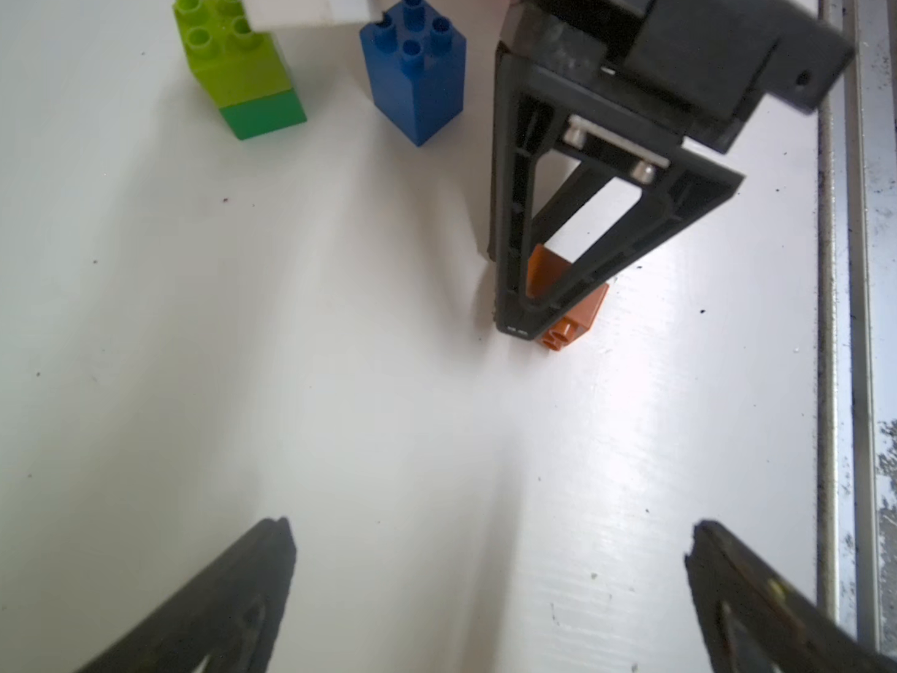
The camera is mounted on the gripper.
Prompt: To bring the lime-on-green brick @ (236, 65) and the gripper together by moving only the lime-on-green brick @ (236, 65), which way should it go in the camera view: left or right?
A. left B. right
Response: B

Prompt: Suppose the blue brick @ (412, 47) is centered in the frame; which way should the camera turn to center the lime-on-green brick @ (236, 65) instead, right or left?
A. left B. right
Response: A

